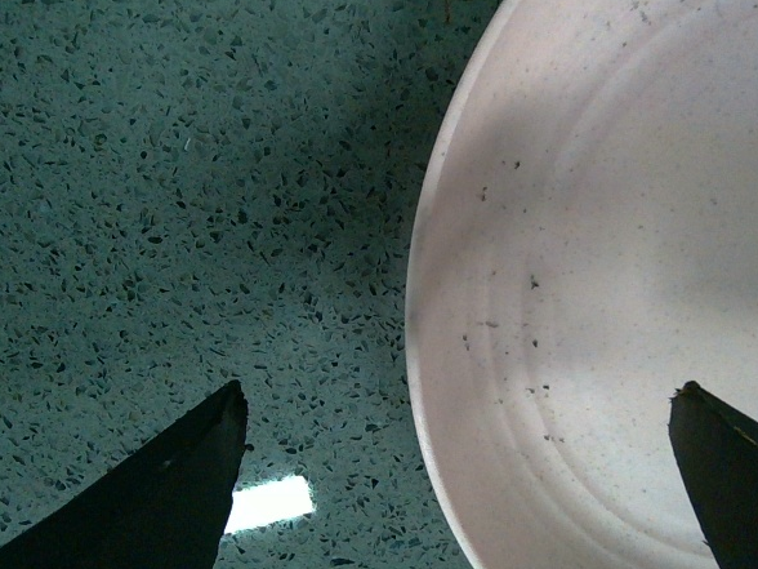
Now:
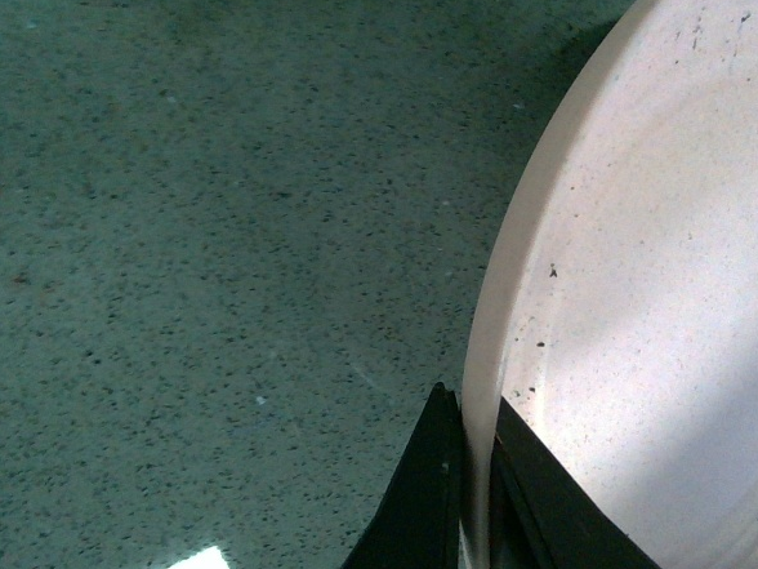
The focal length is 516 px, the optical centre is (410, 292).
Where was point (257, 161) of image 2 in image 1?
out of view
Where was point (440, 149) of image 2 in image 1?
out of view
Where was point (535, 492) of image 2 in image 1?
on the gripper
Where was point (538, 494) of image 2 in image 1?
on the gripper
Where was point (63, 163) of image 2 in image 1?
out of view
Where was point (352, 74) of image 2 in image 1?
out of view
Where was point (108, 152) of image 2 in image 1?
out of view
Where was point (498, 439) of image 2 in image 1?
on the gripper
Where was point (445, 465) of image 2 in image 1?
on the gripper
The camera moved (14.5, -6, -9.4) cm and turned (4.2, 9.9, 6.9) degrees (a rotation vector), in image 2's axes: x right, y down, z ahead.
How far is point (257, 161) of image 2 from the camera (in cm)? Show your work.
Match in image 1: out of view, so can't triangulate
Estimated depth ≈ 24.2 cm
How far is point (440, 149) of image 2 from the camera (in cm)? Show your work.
Match in image 1: out of view, so can't triangulate
Estimated depth ≈ 26.3 cm
